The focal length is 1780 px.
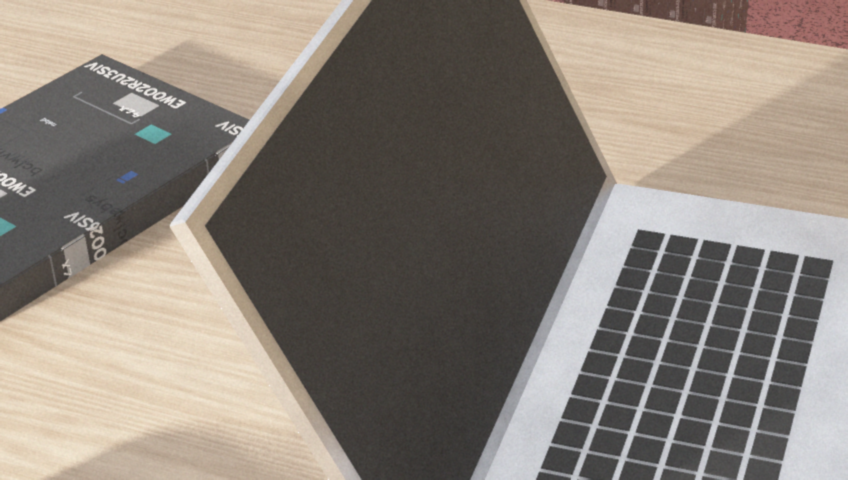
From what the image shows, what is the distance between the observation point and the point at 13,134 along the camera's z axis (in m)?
1.11

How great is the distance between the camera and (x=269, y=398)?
93.2 cm

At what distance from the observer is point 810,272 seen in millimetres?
980

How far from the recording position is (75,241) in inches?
40.06

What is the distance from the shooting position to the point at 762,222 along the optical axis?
1.02 m

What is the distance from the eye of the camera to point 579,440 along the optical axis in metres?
0.88

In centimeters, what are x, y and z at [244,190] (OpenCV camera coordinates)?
(-7.5, -2.1, 74.2)

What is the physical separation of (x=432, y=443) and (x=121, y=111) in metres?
0.40

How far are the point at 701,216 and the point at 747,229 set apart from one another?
0.03m

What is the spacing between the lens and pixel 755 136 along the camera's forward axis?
3.666ft

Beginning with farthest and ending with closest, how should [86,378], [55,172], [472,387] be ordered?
1. [55,172]
2. [86,378]
3. [472,387]

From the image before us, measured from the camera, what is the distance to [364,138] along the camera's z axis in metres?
0.83

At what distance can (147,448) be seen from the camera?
904 mm

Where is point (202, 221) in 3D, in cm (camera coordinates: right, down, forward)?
(-8.9, -0.7, 71.4)

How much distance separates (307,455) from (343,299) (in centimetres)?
13.8

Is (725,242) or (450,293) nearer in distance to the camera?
(450,293)

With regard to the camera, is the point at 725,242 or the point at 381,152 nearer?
the point at 381,152

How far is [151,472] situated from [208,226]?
218 millimetres

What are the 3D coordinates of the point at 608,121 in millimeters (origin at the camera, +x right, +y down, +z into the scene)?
(118, -76, 1138)

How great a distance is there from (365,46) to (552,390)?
20.3 centimetres

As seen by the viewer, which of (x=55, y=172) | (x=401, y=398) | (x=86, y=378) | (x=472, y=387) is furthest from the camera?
(x=55, y=172)

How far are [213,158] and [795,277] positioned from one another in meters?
0.36
